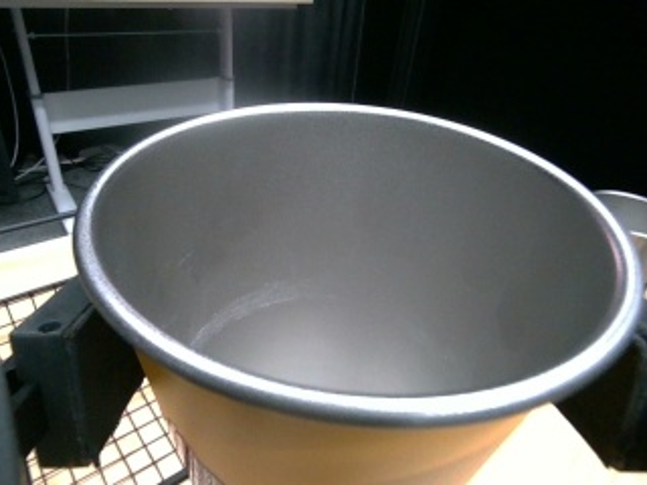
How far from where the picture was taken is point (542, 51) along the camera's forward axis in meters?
1.169

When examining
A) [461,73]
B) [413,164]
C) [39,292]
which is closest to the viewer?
[413,164]

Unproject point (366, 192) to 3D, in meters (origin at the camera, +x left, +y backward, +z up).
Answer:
(-0.009, -0.098, 0.011)

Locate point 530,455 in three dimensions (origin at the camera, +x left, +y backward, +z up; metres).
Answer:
(-0.127, -0.280, -0.131)

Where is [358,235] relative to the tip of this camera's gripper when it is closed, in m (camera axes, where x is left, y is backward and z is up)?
(-0.009, 0.011, 0.009)

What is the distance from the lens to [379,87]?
151.1 centimetres

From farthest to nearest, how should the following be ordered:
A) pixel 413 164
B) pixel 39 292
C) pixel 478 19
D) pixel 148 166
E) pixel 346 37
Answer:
pixel 346 37 → pixel 478 19 → pixel 39 292 → pixel 413 164 → pixel 148 166

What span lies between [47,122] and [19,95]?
360 millimetres

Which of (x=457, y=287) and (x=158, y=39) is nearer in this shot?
(x=457, y=287)

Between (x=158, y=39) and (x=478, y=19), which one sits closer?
(x=478, y=19)

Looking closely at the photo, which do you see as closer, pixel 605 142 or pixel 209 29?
pixel 605 142

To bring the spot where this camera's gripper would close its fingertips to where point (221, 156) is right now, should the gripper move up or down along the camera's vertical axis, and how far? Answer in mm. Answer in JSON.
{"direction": "up", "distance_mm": 24}

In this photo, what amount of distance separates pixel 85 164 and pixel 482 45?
159.5cm

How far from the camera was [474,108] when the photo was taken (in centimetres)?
137.3

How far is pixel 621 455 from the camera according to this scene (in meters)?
0.071

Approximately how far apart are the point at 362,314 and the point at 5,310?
32.5 cm

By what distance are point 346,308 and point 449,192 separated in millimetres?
44

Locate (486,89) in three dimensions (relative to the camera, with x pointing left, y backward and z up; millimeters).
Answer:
(-472, -1324, 446)

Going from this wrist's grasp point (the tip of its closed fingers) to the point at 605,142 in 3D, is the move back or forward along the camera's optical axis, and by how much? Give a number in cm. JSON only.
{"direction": "forward", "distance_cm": 98.8}

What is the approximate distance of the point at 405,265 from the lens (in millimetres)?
102

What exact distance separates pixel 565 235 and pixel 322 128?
4.8 centimetres

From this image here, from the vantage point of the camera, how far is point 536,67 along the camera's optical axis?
1.192m

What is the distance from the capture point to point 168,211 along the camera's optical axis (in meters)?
0.078

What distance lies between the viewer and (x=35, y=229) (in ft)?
4.683

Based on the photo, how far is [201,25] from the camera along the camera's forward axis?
181.7cm

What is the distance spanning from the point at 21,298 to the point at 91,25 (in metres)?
1.730

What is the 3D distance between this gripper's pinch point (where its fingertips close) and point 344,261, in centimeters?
0.8
